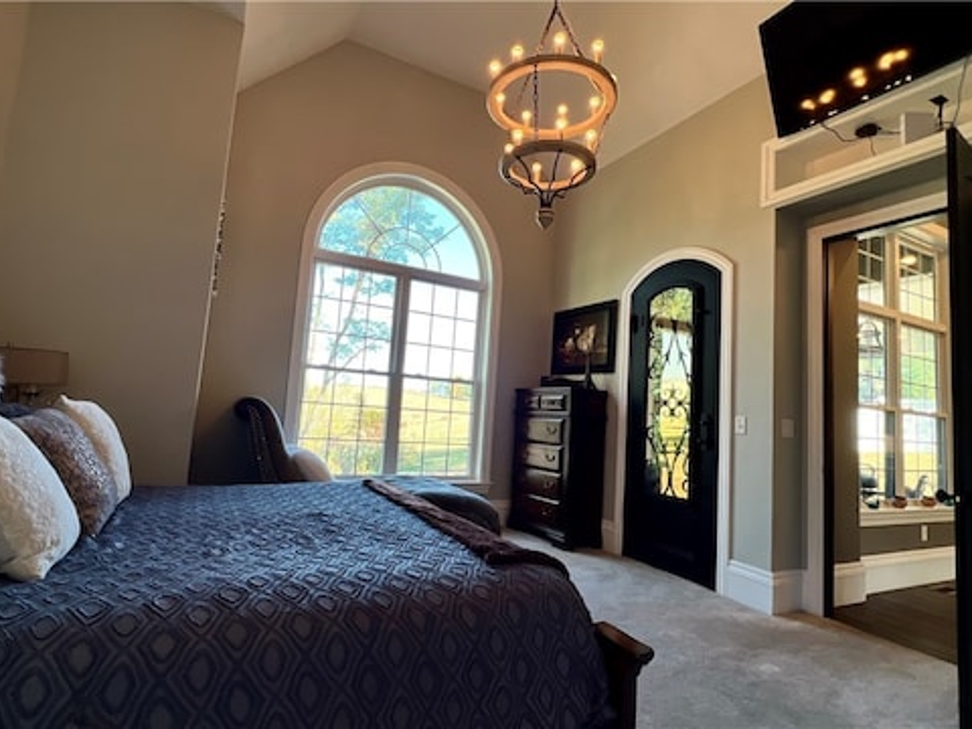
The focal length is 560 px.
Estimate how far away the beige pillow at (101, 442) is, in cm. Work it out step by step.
Edges: (62, 396), (127, 496)
True size ≈ 42.8 cm
Size in the image = sqrt((127 - 62)^2 + (496 - 396)^2) = 119 px
Distance = focal length * true size / size in the image = 560 * 42.8 / 119 = 201.4 cm
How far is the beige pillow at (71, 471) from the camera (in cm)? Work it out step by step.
Edges: (31, 410), (104, 526)
True size ≈ 36.1 cm
Size in the image = sqrt((104 - 31)^2 + (526 - 410)^2) = 137 px
Distance = focal length * true size / size in the image = 560 * 36.1 / 137 = 147.6 cm
